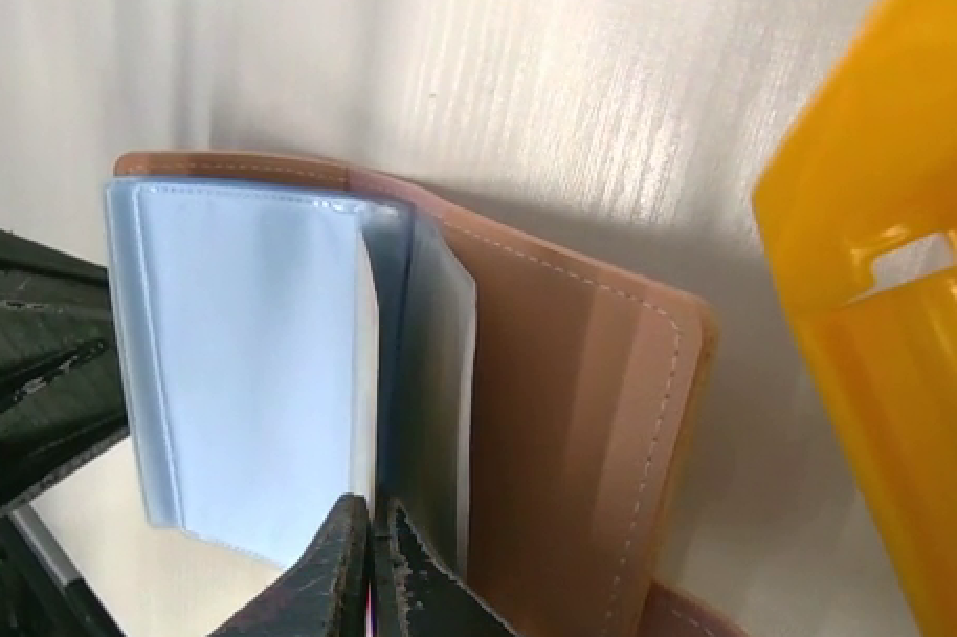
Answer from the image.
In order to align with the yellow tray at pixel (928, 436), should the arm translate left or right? For alignment with the yellow tray at pixel (928, 436), the direction of travel is right.
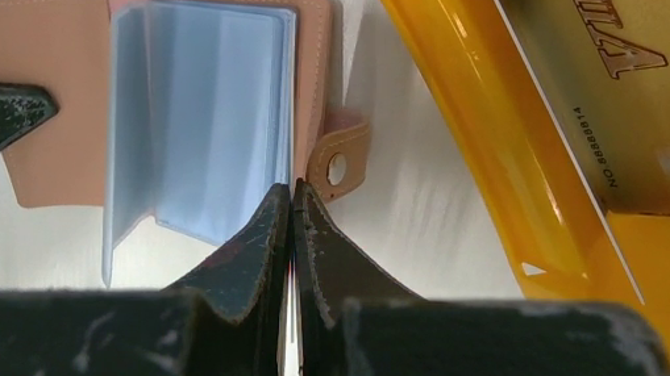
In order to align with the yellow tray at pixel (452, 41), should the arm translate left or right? For alignment with the yellow tray at pixel (452, 41), the direction of travel is right.
